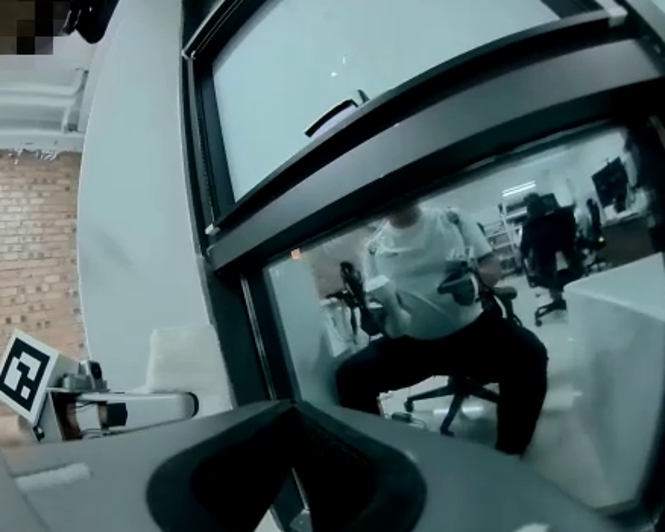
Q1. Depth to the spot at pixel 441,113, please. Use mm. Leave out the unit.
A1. 257

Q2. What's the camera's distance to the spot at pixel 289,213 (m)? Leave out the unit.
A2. 0.376

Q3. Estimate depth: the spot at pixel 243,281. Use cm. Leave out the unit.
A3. 57.5

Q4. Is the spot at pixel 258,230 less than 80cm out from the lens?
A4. Yes.

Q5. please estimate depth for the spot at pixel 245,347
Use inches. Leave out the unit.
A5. 21.0

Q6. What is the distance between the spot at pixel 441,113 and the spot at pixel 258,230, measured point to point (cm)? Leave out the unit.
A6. 34.2

